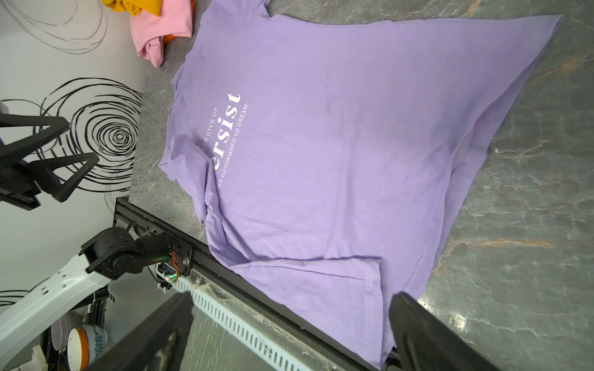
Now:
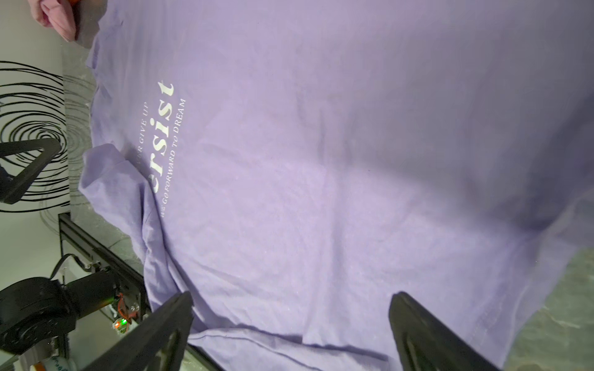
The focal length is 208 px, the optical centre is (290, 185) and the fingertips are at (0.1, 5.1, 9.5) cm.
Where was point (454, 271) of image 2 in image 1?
[418, 193]
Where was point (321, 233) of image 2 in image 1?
[339, 182]
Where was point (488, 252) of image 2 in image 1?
[434, 179]
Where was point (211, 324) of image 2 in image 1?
[254, 259]
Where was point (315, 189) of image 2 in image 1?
[336, 155]
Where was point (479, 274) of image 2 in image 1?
[431, 192]
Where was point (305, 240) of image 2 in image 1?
[328, 188]
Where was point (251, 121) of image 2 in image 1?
[294, 116]
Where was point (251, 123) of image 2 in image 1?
[295, 117]
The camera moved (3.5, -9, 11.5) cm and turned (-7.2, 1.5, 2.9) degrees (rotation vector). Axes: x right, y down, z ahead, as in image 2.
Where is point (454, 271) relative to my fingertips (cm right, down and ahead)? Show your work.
Match in image 1: (418, 193)
Lens distortion: small
Without the rotation = (418, 193) rotated by (7.2, -1.5, -2.9) degrees = (411, 161)
Parallax in y = 161 - 271 = -110 px
Pixels from centre = 161 - 185 = -24 px
Depth = (focal length * move down - pixels from centre * move ahead) / parallax = (208 * (-9) - (-24) * 11.5) / (-110) = (-1872 - (-276)) / (-110) = -1596 / (-110) = 14.5 cm
Right of the camera: about 11.5 cm
Down from the camera: about 5.6 cm
Offset = (right, down, depth) - fingertips = (11.5, 5.6, 14.5) - (0.1, 5.1, 9.5) = (11.4, 0.5, 5.0) cm
Between the fingers? no
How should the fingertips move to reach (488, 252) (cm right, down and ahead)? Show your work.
Match in image 1: (434, 179)
Lens distortion: small
Without the rotation = (434, 179) rotated by (7.2, -1.5, -2.9) degrees = (427, 146)
Parallax in y = 146 - 252 = -106 px
Pixels from centre = 146 - 185 = -39 px
Depth = (focal length * move down - pixels from centre * move ahead) / parallax = (208 * (-9) - (-39) * 11.5) / (-106) = (-1872 - (-448.5)) / (-106) = -1423.5 / (-106) = 13.4 cm
Right of the camera: about 12.8 cm
Down from the camera: about 4.1 cm
Offset = (right, down, depth) - fingertips = (12.8, 4.1, 13.4) - (0.1, 5.1, 9.5) = (12.7, -1.0, 3.9) cm
Between the fingers? no
